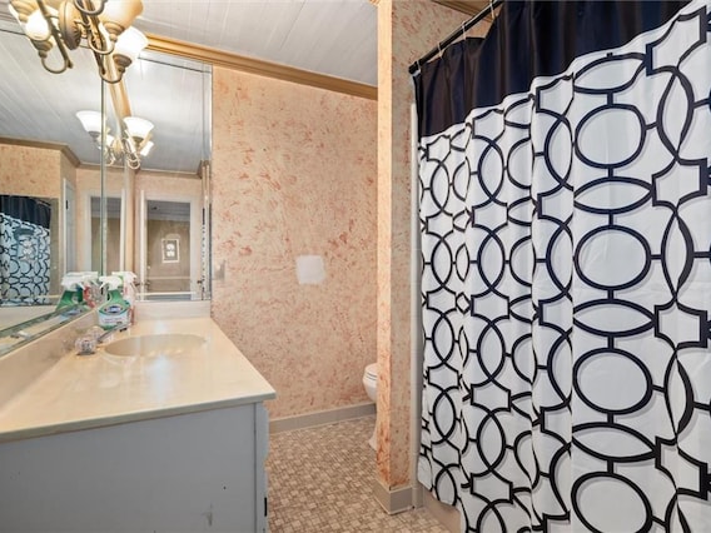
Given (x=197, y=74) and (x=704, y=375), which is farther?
(x=197, y=74)

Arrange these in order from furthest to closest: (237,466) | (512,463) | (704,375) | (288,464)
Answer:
(288,464) > (512,463) > (237,466) > (704,375)

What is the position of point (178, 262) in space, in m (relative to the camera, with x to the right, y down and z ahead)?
(-1.10, -0.03, 2.19)

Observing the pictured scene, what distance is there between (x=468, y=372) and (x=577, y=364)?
440mm

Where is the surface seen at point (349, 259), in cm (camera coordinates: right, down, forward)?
(-5, -5, 262)

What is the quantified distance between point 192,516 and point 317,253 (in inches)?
70.4

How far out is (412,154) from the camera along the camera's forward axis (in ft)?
5.47

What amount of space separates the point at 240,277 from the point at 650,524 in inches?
81.7

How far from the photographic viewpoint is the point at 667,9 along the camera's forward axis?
2.76 ft

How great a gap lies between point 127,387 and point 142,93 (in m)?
1.91

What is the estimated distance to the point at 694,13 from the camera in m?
0.78

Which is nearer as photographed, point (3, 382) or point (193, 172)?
point (3, 382)

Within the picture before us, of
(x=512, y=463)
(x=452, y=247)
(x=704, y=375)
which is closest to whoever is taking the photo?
(x=704, y=375)

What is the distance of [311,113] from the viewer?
2477 mm

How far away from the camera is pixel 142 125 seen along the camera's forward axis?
206cm

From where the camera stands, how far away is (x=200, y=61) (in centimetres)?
215

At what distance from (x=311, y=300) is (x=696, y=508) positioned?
2023 mm

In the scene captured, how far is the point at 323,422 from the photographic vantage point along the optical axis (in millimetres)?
2496

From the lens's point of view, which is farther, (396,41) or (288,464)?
(288,464)

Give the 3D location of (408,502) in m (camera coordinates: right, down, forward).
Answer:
(0.24, 1.07, 1.65)

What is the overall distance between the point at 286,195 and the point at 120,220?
977mm

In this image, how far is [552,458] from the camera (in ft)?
3.46

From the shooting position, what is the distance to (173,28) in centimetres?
193
